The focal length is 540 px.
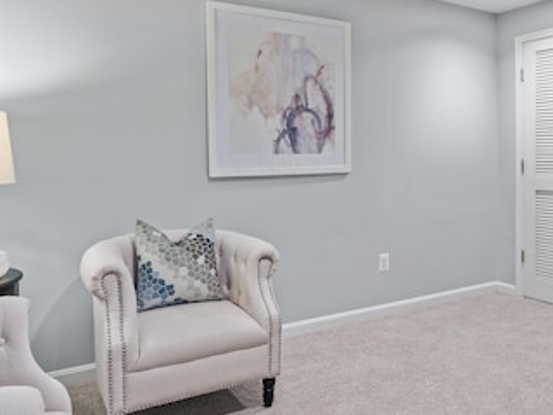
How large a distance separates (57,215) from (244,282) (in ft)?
3.26

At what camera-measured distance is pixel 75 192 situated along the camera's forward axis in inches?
110

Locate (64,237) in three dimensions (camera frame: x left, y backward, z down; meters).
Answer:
(1.04, -2.80, 0.14)

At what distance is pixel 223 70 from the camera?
311cm

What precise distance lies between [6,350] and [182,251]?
3.37ft

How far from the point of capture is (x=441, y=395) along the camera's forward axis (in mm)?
2623

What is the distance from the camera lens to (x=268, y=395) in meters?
2.57

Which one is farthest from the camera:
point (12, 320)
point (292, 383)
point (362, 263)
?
point (362, 263)

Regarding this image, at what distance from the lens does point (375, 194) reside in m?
3.79

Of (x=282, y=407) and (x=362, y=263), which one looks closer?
(x=282, y=407)

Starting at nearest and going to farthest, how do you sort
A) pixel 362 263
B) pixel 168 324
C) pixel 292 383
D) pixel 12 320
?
pixel 12 320, pixel 168 324, pixel 292 383, pixel 362 263

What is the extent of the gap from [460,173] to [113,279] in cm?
293

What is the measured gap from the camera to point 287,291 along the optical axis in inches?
137

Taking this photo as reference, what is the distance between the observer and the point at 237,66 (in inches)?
124

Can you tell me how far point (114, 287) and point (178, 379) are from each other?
459mm

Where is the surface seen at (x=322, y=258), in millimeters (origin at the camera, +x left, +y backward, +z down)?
(-312, -3595, 327)

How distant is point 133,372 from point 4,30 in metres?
1.69

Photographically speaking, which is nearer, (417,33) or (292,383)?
(292,383)

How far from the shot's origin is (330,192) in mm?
3596

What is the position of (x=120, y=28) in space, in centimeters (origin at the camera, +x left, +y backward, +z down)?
(82, -284, -95)

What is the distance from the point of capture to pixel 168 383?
2294mm

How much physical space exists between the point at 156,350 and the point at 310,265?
4.90ft

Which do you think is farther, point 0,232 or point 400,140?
point 400,140
